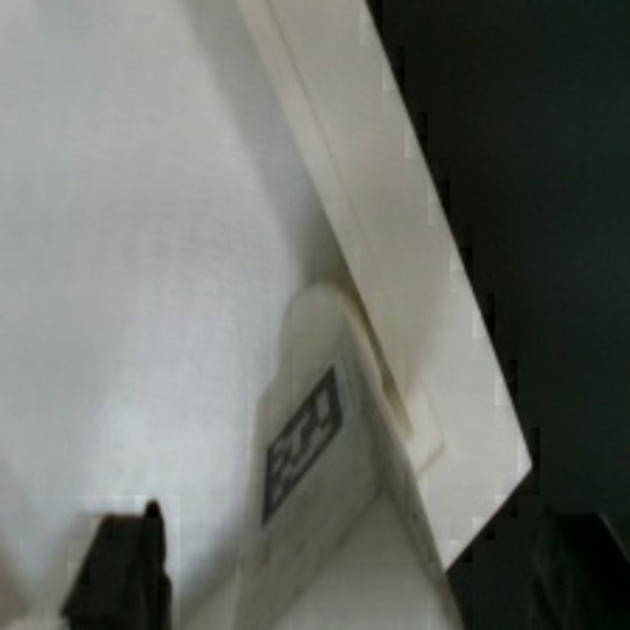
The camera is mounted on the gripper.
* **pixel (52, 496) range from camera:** 161 mm
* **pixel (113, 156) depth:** 144 mm
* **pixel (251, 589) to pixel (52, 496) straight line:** 118 mm
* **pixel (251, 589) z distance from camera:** 79 mm
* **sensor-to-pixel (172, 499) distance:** 163 mm
